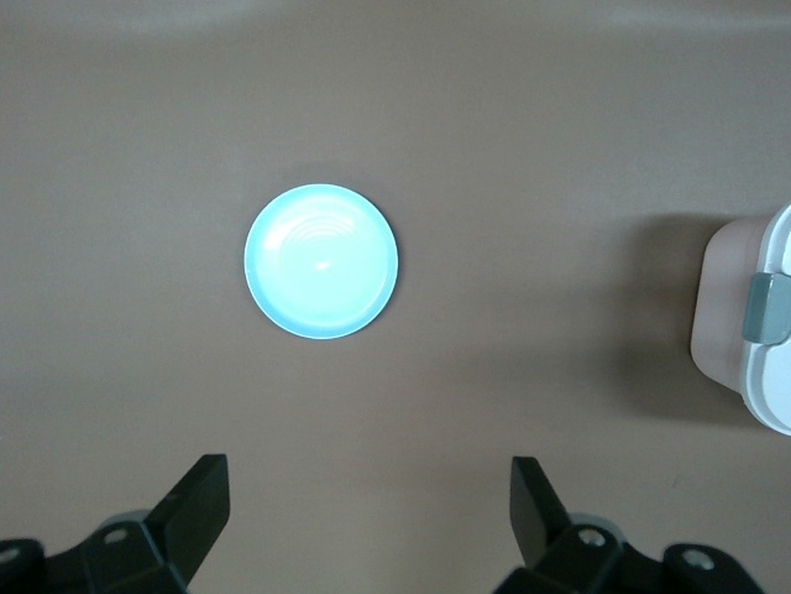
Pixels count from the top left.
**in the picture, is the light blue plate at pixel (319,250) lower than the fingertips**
no

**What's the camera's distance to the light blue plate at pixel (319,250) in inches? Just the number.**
23.1

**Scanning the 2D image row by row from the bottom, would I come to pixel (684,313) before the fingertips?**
no

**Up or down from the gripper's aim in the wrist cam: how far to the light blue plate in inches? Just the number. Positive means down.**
-3.5

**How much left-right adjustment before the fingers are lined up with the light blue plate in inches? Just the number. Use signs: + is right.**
-3.5

